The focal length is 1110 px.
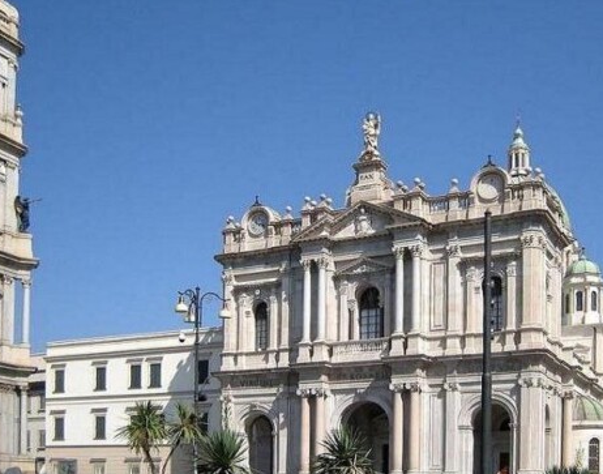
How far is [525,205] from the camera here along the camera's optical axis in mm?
54009

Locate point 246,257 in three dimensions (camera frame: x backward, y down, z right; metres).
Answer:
(-63.01, 1.18, -3.15)

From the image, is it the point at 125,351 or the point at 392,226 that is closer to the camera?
the point at 392,226

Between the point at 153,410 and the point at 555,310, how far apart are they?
25.0 metres

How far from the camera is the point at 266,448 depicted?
6280cm

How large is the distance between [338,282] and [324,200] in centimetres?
472

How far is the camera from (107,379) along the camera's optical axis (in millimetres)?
75366

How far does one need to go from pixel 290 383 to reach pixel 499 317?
12.2m

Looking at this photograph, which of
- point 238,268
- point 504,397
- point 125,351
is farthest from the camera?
point 125,351

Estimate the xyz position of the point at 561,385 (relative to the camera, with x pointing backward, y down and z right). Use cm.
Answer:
(-5682, 762, 1335)

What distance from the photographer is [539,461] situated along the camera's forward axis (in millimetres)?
51466

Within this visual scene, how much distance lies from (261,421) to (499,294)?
16.1 metres

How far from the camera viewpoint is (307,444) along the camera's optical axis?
58.2m

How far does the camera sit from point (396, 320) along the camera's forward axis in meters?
56.2

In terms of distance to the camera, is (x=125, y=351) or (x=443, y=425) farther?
(x=125, y=351)

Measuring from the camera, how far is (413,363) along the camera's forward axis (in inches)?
2159

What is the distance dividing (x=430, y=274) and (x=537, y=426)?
9502 mm

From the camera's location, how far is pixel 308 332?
58870 millimetres

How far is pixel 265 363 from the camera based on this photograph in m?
61.2

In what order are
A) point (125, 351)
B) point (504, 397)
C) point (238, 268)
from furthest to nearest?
point (125, 351) → point (238, 268) → point (504, 397)

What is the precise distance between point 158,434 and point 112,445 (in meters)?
10.5

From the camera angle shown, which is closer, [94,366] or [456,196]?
[456,196]

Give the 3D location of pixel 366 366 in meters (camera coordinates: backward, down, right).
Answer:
(-56.91, 6.62, 3.32)
